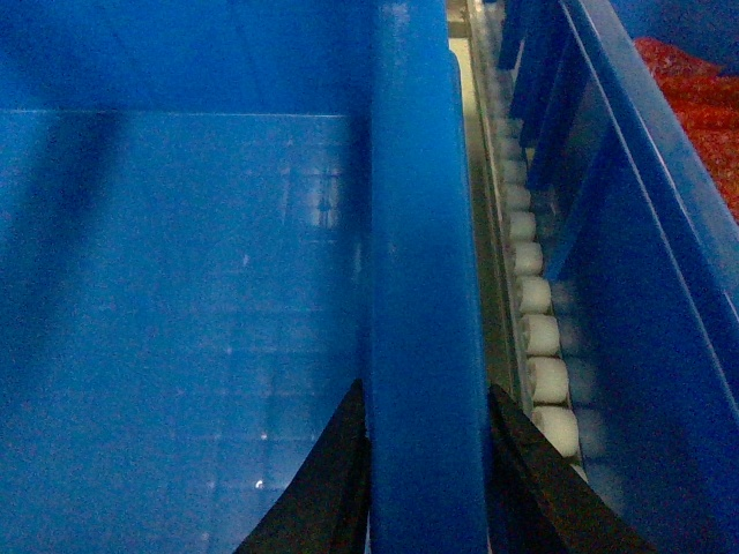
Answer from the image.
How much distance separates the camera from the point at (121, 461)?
Roughly 212 mm.
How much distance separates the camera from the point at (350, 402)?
Roughly 83 mm.
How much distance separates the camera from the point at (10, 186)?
Roughly 269 mm.
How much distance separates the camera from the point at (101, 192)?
Roughly 273 mm.
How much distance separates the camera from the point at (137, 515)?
Roughly 202 mm.
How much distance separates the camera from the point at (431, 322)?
Roughly 77 mm.
